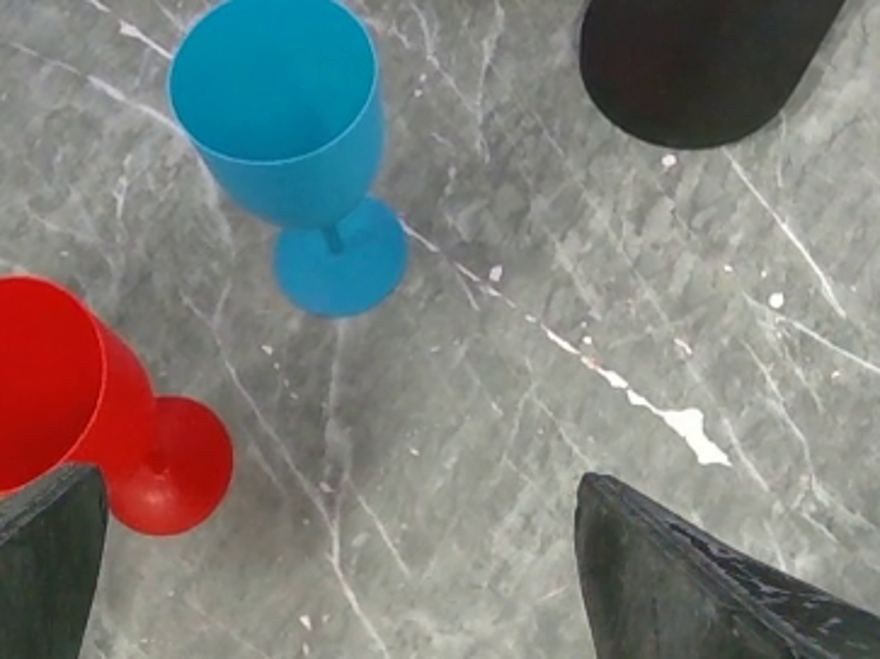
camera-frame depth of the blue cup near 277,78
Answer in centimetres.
~42.5 cm
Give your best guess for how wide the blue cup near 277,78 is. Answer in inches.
~2.8 in
